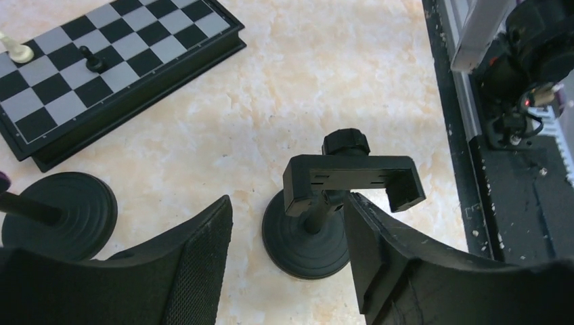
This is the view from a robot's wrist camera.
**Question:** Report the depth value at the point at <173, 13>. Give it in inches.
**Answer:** I'd estimate 16.3 in.

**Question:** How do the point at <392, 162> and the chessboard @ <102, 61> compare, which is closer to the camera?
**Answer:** Pretty sure it's the point at <392, 162>.

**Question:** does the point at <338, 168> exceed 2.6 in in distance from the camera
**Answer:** Yep

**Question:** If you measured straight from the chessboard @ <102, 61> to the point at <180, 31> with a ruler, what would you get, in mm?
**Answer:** Straight line: 107 mm.

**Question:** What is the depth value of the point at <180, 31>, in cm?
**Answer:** I'd estimate 40.1 cm.

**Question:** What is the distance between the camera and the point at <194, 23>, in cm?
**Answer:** Depth: 40.9 cm.

